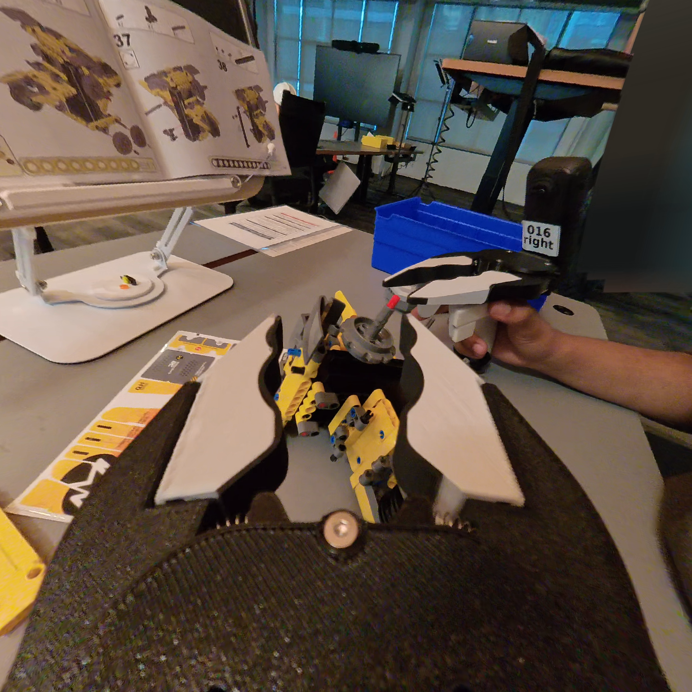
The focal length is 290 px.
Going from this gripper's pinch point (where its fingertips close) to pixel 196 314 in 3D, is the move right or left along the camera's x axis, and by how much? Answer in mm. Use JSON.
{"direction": "left", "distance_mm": 181}

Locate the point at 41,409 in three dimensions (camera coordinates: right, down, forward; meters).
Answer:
(-0.236, 0.049, 0.225)

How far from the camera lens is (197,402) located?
0.275 ft

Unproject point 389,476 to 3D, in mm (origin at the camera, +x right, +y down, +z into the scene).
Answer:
(27, 82, 183)

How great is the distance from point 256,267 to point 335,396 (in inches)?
14.08

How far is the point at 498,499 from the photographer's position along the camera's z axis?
0.06 metres

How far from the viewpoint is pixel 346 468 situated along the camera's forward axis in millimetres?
226

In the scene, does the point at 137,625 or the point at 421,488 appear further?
the point at 421,488

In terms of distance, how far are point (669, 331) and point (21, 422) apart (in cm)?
357.2

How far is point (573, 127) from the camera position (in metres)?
4.97

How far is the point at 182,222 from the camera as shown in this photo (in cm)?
35.0

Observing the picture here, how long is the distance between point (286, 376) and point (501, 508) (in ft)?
0.51

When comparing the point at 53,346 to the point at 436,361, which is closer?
the point at 436,361

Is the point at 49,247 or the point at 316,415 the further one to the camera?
the point at 49,247

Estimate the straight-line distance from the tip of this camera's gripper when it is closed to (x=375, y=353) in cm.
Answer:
3.6

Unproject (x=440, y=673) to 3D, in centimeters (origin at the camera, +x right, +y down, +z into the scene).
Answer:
(1.2, 4.3, 3.8)

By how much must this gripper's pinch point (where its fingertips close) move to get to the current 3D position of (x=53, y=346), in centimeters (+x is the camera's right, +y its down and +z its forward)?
(-27.3, 1.5, 11.9)

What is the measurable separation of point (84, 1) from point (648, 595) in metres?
0.56

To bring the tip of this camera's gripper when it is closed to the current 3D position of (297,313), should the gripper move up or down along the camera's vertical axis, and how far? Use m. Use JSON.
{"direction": "up", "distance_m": 0.029}

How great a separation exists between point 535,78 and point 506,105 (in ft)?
1.87

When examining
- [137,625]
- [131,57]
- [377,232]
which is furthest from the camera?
[377,232]

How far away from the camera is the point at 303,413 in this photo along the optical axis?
7.78 inches

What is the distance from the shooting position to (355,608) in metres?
0.04

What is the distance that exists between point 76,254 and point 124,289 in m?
0.15

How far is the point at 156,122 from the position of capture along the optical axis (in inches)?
9.90

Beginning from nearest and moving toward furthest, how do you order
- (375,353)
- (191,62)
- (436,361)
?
(436,361) < (375,353) < (191,62)

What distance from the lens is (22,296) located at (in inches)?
12.61
